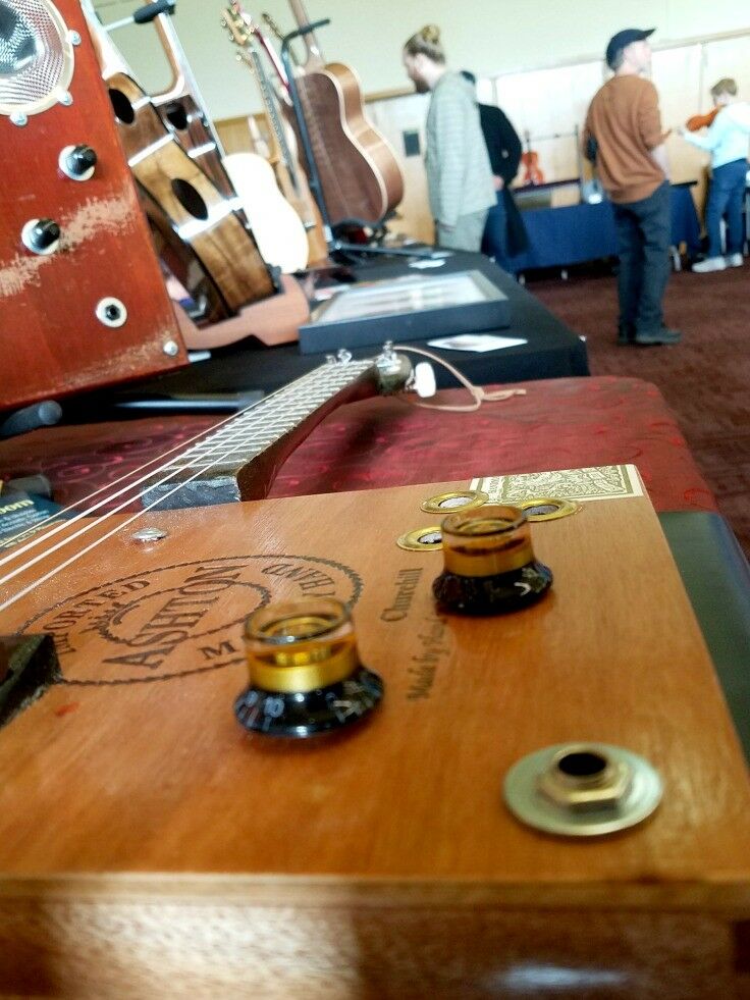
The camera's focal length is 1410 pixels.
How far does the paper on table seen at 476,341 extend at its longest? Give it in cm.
It's about 25 centimeters long.
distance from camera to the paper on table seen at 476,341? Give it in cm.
Somewhere near 352 centimeters.
